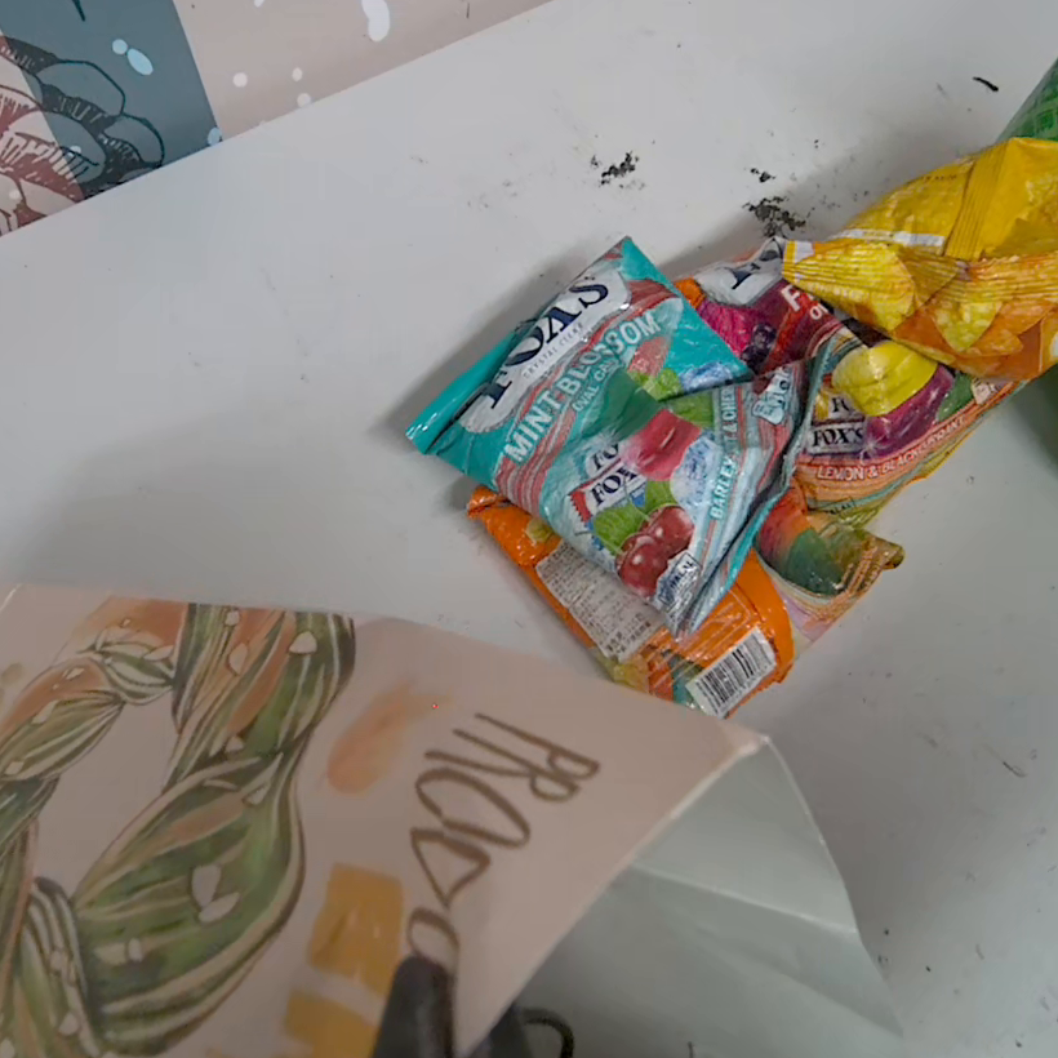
In this photo, which edge of the yellow packet located at x=1021, y=248 faces toward the teal packet located at x=608, y=419: left or right?
left

If the camera were level and pointing due north, would the yellow packet located at x=1021, y=248 be toward the west or east?
east

